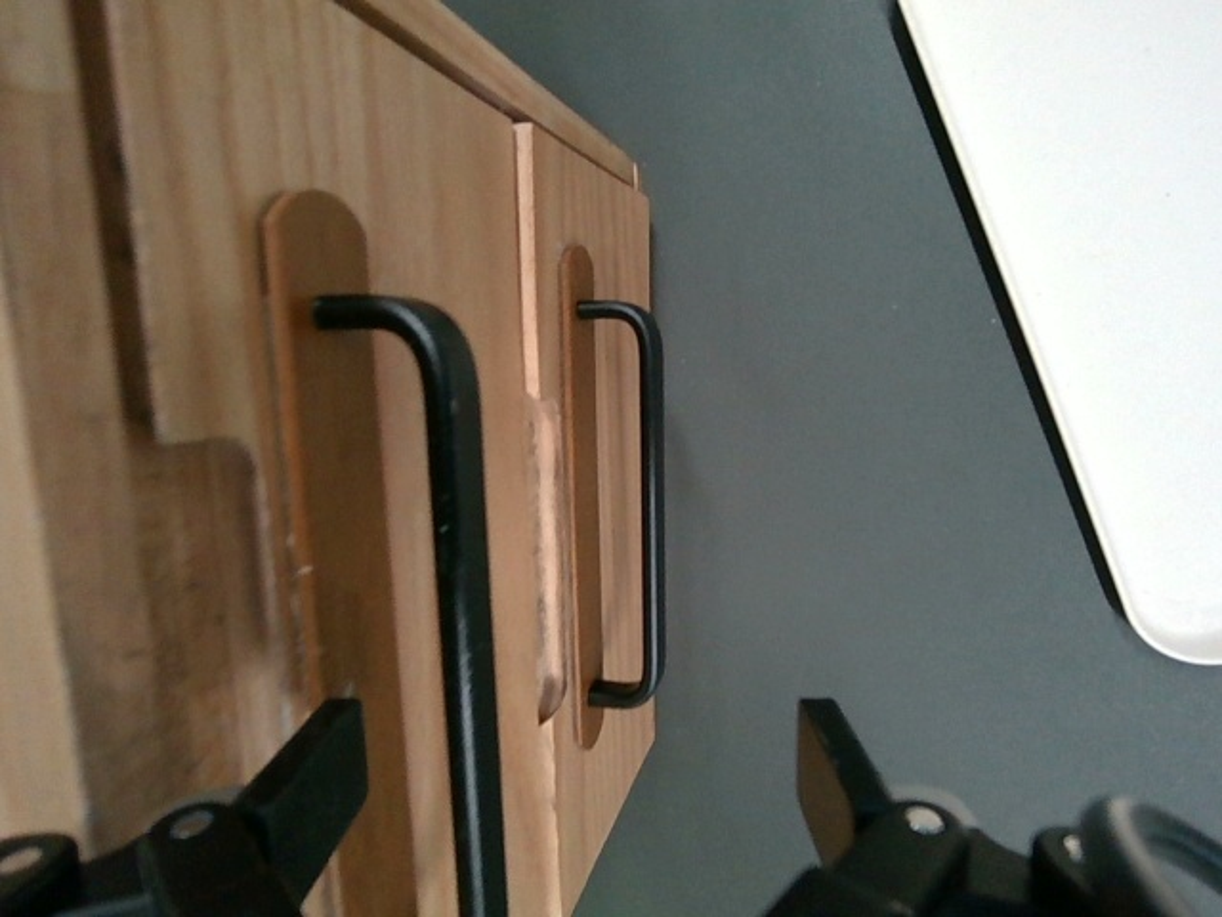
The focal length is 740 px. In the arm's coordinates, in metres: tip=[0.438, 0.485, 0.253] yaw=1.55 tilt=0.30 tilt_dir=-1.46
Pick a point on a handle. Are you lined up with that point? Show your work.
Handle: pixel (621, 696)
Going straight down, the gripper lands at: (748, 474)
Offset right in the picture: about -0.035 m
Offset up in the picture: about -0.071 m
Picture right, in the arm's axes = (cos(yaw), sin(yaw)) = (cos(1.55), sin(1.55)) = (0.021, 1.000)
Picture up, in the arm's axes = (-sin(yaw), cos(yaw)) = (-1.000, 0.021)
Move = offset right * picture right + offset up * picture up = -0.035 * (0.021, 1.000) + (-0.071) * (-1.000, 0.021) = (0.070, -0.036) m
Target = tip + move = (0.438, 0.485) + (0.070, -0.036) = (0.508, 0.449) m
Distance to move = sqrt(0.070^2 + (-0.036)^2) = 0.079 m
Lined up (within 0.02 m)? 0.079 >= 0.02, so no
